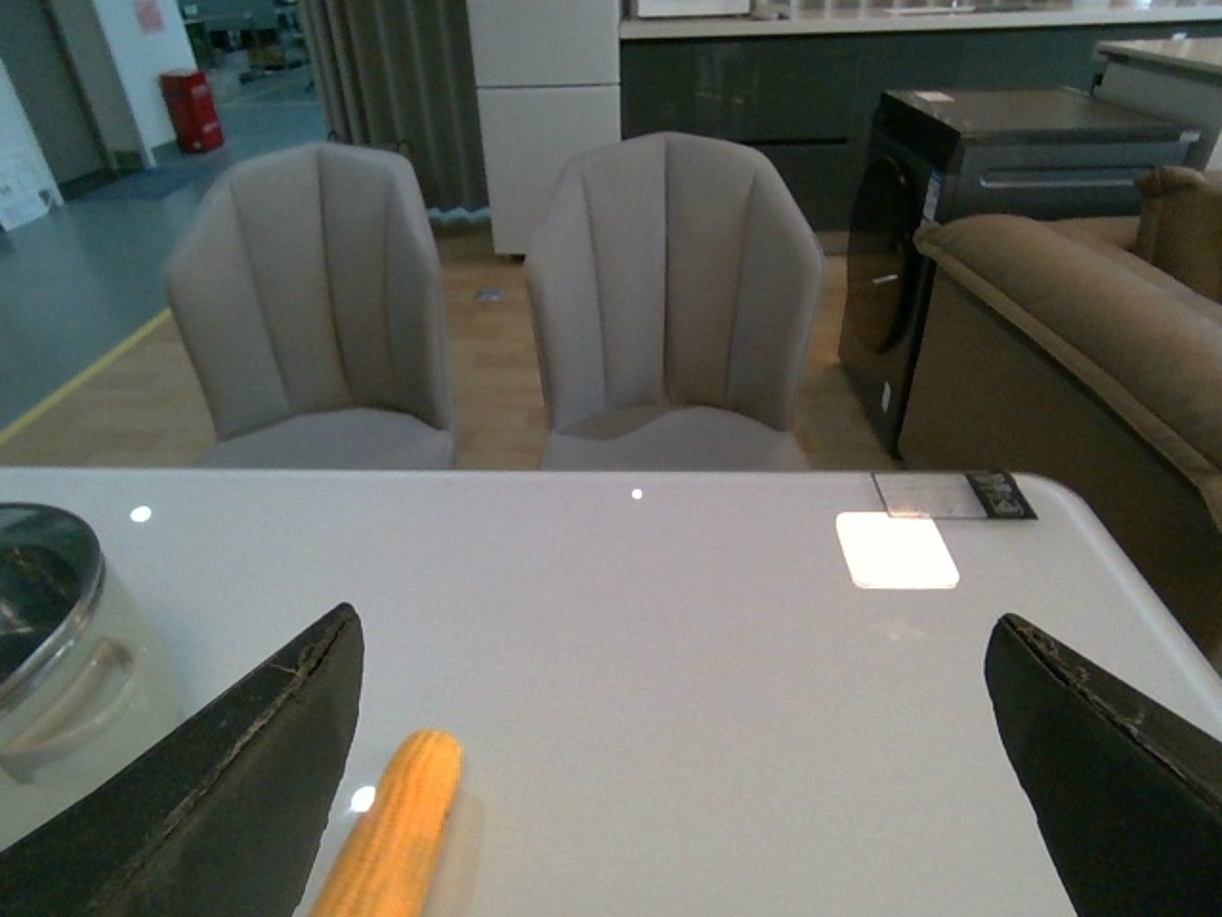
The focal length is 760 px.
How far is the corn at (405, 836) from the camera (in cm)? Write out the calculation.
Physical span ≈ 4.4 cm
Edges: (364, 817), (440, 852)
Span in pixels = √((440 - 364)² + (852 - 817)²) = 84 px
Depth = focal length × physical span / span in pixels = 760 × 4.4 / 84 = 39.8 cm
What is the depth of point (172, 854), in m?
0.06
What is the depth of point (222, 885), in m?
0.07
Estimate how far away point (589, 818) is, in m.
0.45
